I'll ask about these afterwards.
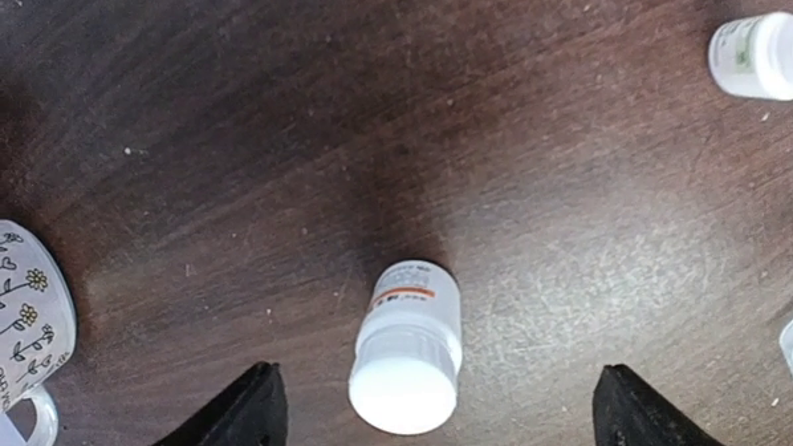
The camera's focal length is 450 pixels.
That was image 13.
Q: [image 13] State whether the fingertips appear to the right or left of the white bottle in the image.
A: Left.
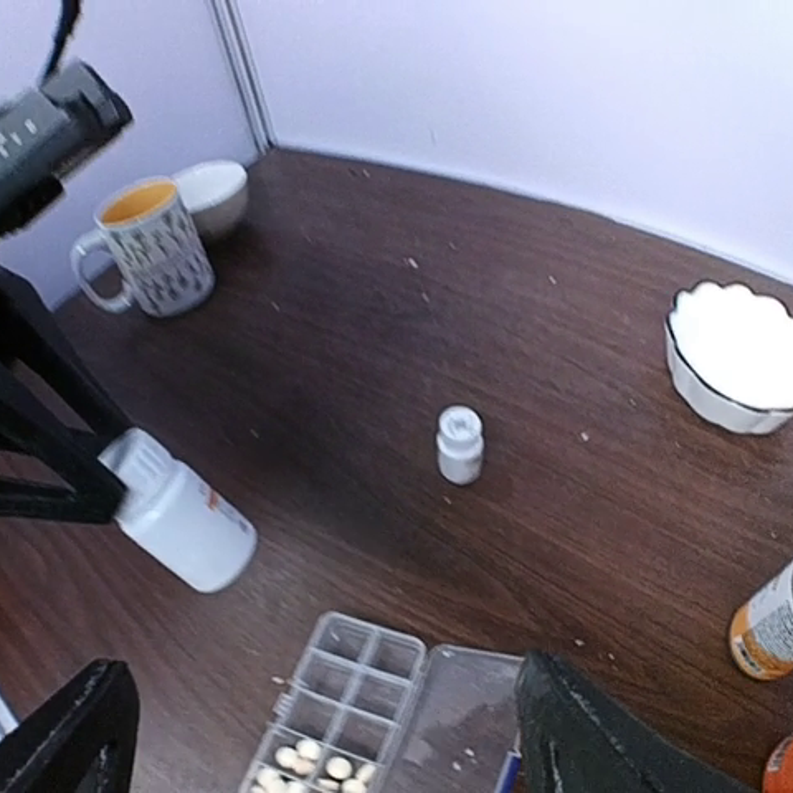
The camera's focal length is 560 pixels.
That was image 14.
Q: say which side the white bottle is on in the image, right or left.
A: Left.
